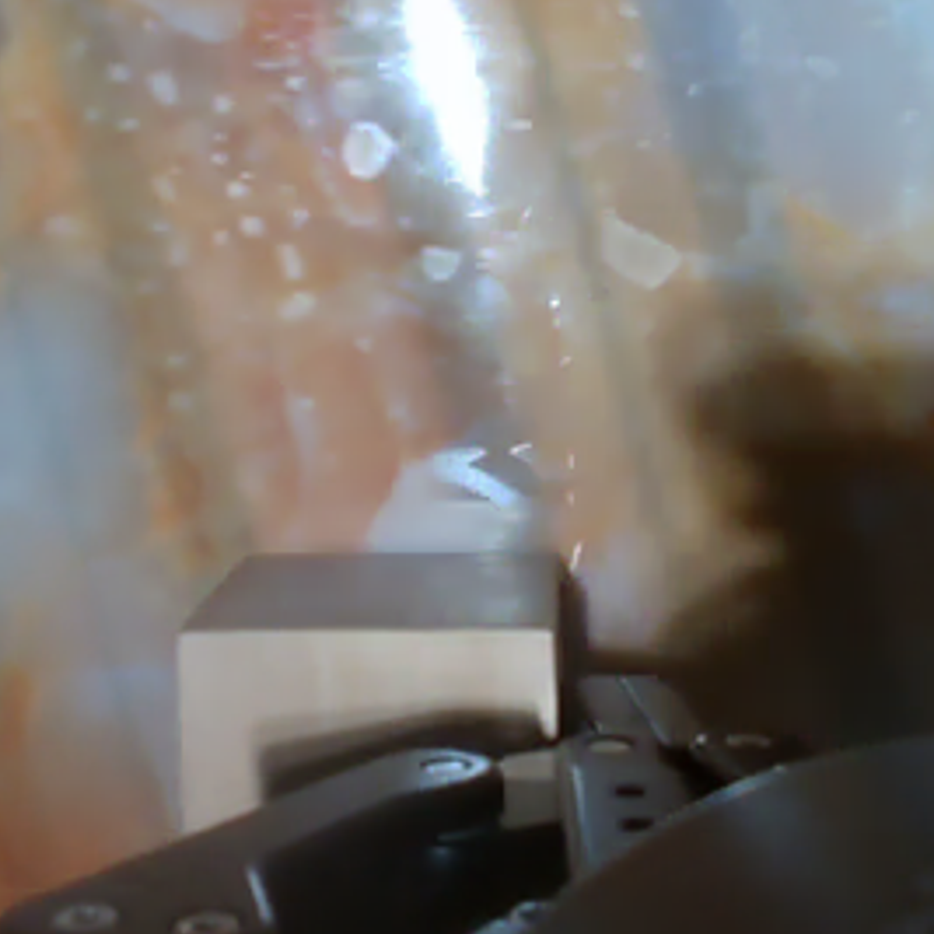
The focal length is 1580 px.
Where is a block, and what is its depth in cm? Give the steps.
Location: (362, 655)
Endpoints: (181, 696), (559, 679)
Span in the image = sqrt((559 - 181)**2 + (696 - 679)**2) = 378 px
Physical span ~ 4.6 cm
Depth = focal length * physical span / span in the image = 1580 * 4.6 / 378 = 19.2 cm
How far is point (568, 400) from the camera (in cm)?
24.1
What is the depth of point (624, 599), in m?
0.243
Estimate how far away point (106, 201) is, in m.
0.248
